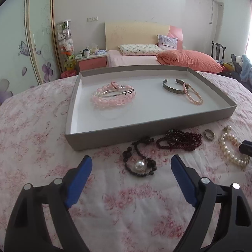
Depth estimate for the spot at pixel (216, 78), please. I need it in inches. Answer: Roughly 14.6 in.
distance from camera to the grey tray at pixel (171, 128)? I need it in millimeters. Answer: The grey tray at pixel (171, 128) sits about 162 mm away.
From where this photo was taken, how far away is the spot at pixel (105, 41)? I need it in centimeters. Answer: I'd estimate 166.7 cm.
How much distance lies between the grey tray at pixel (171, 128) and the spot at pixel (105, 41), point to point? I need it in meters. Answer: approx 2.144 m
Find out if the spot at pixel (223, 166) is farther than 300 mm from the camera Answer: no
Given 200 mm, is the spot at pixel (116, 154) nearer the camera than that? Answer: yes
